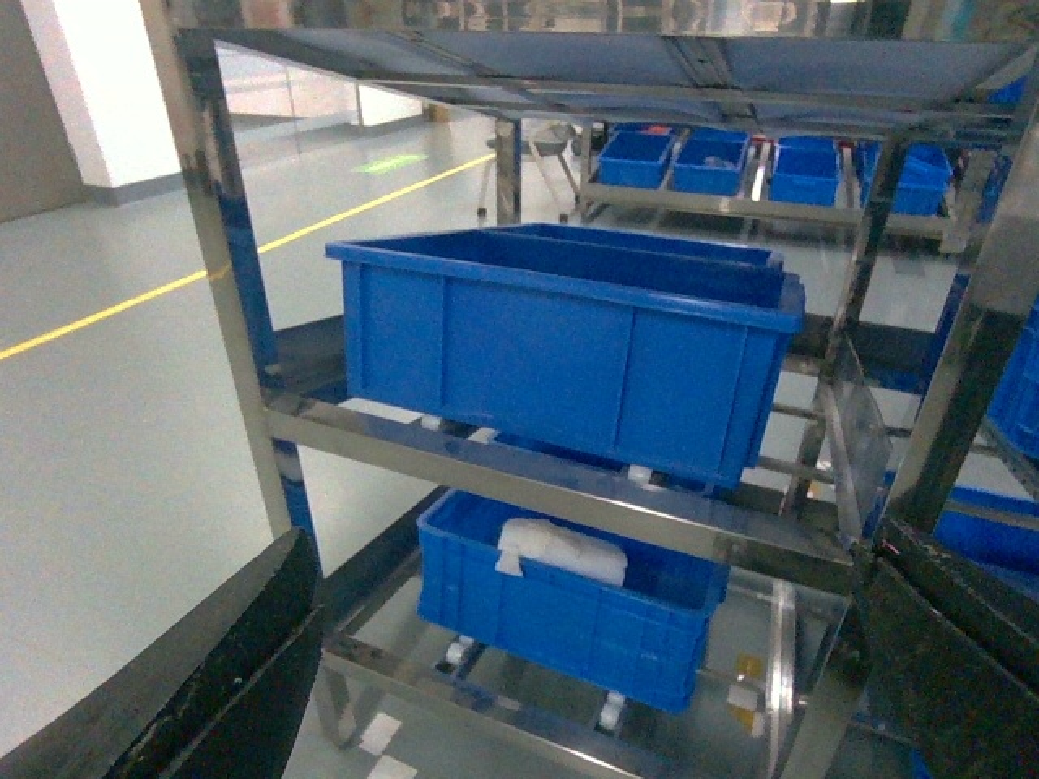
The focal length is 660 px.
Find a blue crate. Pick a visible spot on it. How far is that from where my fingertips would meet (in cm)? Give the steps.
Where the fingertips would meet: at (590, 552), depth ≈ 10.0 cm
Blue crate: at (633, 640), depth ≈ 84.7 cm
Forward = object depth - fingertip depth = 84.7 - 10.0 = 74.7 cm
Right of the fingertips ≈ 12.1 cm
Down from the fingertips ≈ 28.3 cm
Distance = √(forward² + right² + down²) = √(74.7² + 12.1² + 28.3²) = 80.8 cm
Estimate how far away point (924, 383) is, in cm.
44.8
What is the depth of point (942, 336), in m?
0.428
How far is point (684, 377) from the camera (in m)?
0.590
